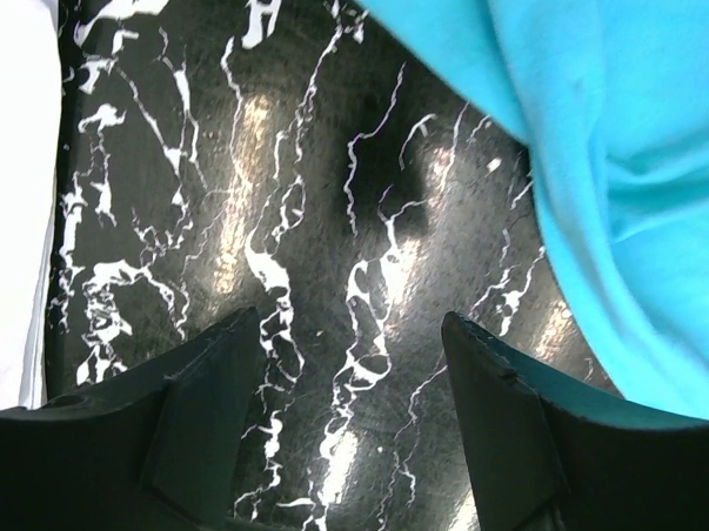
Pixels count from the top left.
Query: Report the depth value at the spot at pixel (153, 476).
[A] 3 inches
[B] 2 inches
[C] 1 inch
Result: A
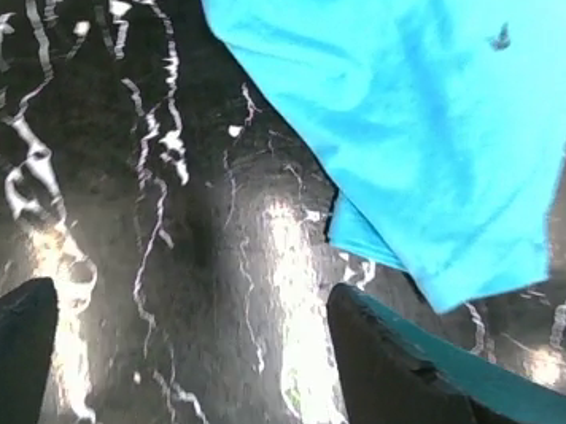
Query: Report the depth value at the spot at pixel (247, 164).
[A] 12 inches
[B] 23 inches
Result: A
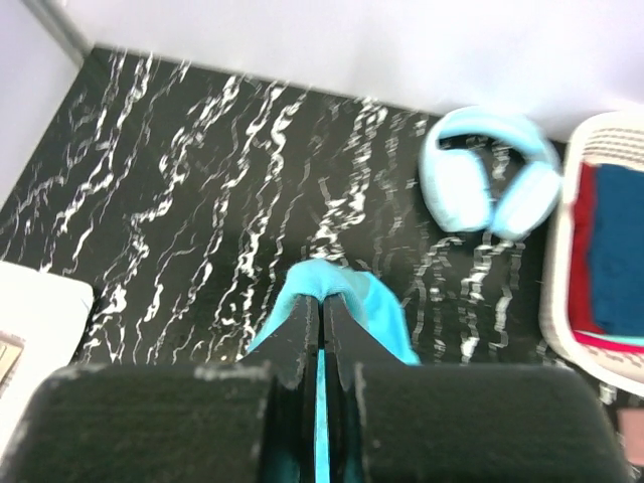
Query: Report the depth value at the spot at pixel (313, 207).
[A] 88 inches
[B] 56 inches
[C] 23 inches
[D] 36 inches
Result: C
